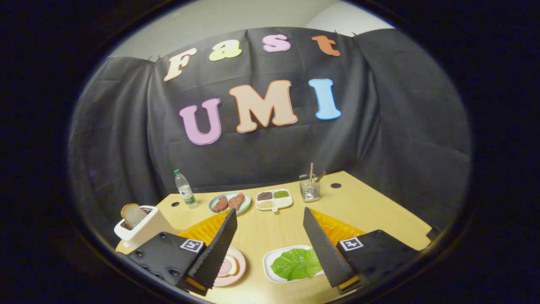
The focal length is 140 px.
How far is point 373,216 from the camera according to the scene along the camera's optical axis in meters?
0.337

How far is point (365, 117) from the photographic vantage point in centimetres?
75.2

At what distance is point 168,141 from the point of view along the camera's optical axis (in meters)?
0.758

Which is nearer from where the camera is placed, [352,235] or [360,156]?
[352,235]

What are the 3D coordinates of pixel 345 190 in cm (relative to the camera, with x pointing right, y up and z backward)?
(32.7, -17.3, -55.5)

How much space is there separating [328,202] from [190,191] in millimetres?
630

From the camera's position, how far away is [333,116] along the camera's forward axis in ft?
2.625

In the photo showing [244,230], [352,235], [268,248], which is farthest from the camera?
[244,230]

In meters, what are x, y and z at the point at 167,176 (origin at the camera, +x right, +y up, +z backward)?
(-0.789, -0.159, -0.798)

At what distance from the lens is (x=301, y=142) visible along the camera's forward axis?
839mm

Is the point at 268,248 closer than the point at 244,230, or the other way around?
the point at 268,248

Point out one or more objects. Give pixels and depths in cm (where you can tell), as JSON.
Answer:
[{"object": "wooden table", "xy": [371, 207], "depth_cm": 38.9}, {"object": "white toaster", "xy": [145, 230]}, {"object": "orange mat", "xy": [337, 228], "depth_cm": 9.2}, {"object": "white tray", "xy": [268, 264]}, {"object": "water bottle", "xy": [185, 189]}, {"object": "pink plate", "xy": [240, 266]}]

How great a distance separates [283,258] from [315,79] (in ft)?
3.353

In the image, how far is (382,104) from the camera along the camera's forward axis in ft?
2.206

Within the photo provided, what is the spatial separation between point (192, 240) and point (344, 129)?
0.924 m

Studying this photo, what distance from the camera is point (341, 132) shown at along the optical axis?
0.798 m

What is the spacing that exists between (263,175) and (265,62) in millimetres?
854

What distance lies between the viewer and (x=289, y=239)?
1.118 ft
